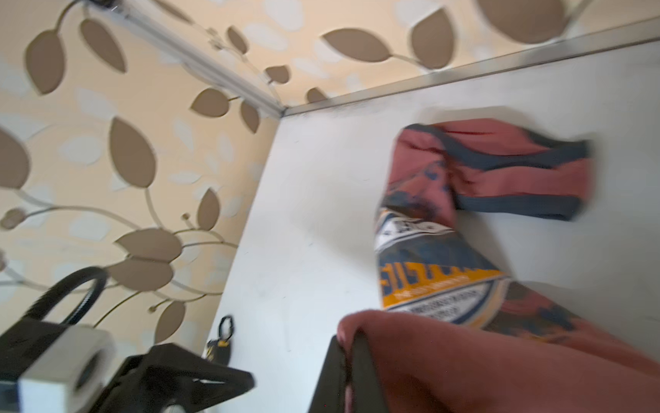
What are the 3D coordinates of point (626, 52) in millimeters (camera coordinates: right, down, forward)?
(270, -132, 212)

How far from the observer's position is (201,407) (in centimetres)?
23.5

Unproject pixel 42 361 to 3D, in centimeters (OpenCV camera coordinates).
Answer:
(-14.5, 7.3, 14.3)

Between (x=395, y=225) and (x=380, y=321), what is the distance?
0.557ft

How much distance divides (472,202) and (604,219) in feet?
0.337

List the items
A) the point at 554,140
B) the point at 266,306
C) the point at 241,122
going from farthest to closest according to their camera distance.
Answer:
the point at 241,122 → the point at 266,306 → the point at 554,140

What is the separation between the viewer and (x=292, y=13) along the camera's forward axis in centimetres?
39.2

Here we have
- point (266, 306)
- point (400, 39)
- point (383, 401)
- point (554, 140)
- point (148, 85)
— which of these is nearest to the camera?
point (383, 401)

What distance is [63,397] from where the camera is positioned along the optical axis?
14.2 centimetres

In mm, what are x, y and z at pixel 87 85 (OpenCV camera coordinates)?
(-501, -235, 566)

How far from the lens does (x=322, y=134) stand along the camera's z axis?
1.837 feet

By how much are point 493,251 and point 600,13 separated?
0.242 m

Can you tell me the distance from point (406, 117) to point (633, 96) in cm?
23.9

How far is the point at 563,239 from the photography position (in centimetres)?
21.6

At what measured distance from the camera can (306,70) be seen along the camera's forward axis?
53.1cm

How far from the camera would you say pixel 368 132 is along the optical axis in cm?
44.6

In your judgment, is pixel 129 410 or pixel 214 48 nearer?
pixel 129 410

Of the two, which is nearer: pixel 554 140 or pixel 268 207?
pixel 554 140

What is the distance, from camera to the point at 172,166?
26.61 inches

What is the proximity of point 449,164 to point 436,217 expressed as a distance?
0.064m

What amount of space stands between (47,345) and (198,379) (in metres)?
0.124

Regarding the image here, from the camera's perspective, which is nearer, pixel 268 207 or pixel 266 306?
pixel 266 306

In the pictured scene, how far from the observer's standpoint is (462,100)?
0.326 m
